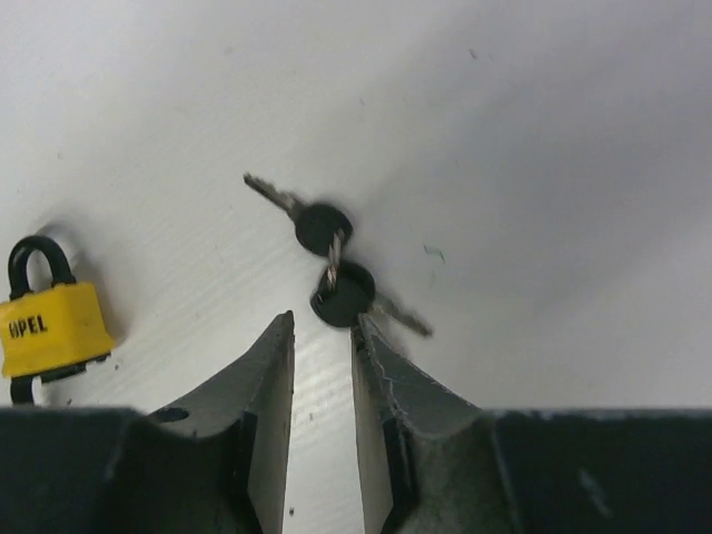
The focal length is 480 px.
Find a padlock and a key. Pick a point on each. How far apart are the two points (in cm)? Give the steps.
Padlock: pixel (56, 338), depth ≈ 20.8 cm
Key: pixel (320, 221), depth ≈ 20.8 cm
Gap in the image plane ≈ 12.6 cm
Depth gap = 20.8 - 20.8 = 0.0 cm
Total distance = sqrt(gap in the image plane^2 + depth gap^2) = sqrt(12.6^2 + 0.0^2) = 12.6 cm
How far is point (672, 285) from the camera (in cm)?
19.2
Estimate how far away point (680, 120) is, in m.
0.184
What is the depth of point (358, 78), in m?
0.201
